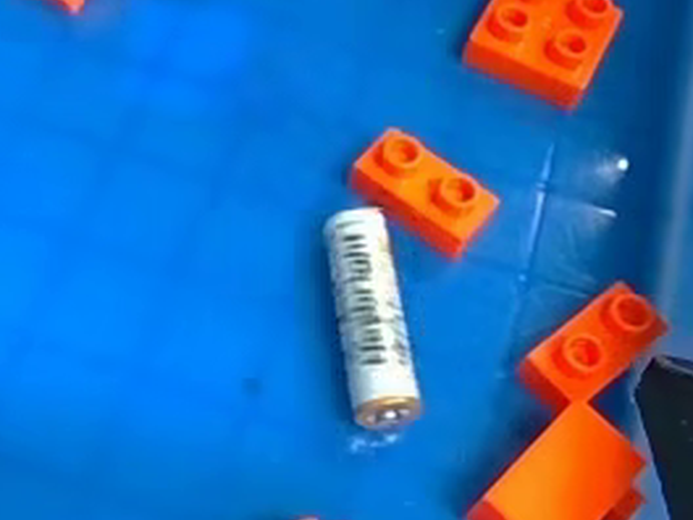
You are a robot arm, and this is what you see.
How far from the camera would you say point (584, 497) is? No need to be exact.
It's about 189 millimetres away.

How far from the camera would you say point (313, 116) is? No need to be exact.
It's about 237 millimetres away.

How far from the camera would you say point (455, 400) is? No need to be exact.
It's about 207 millimetres away.

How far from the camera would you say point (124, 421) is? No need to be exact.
It's about 192 millimetres away.

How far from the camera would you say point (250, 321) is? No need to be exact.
It's about 207 millimetres away.

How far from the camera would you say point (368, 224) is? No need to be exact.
It's about 213 millimetres away.

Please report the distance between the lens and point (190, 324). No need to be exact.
Maybe 205 millimetres.

